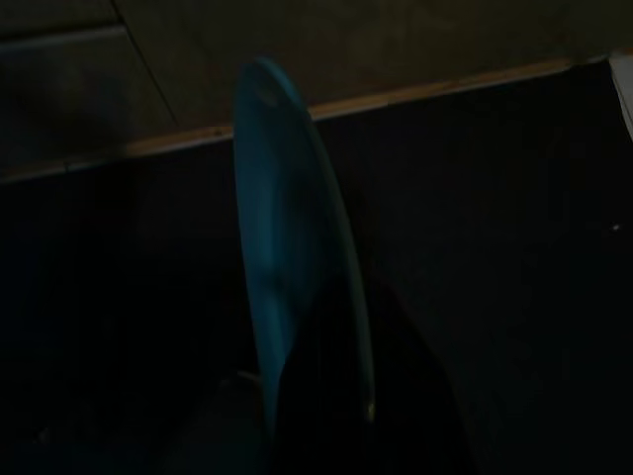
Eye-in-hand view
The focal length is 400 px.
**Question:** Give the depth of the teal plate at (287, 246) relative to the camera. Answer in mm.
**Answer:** 189 millimetres

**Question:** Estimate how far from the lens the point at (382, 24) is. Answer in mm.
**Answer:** 465 millimetres

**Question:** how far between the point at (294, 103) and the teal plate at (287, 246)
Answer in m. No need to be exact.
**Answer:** 0.10 metres

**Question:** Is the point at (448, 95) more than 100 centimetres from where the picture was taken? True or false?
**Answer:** False

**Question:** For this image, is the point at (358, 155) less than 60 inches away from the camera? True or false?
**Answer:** True

